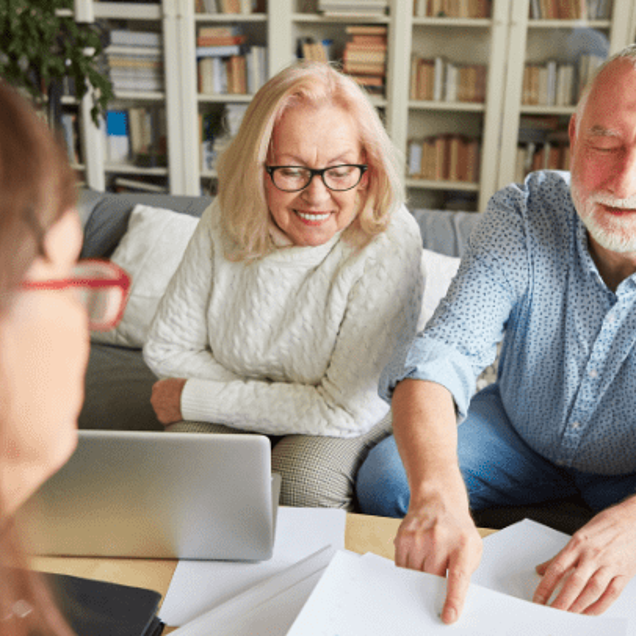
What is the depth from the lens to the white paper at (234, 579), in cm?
91.5
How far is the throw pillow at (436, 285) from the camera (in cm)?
190.5
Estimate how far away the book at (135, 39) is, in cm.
355.9
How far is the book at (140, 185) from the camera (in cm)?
383.2
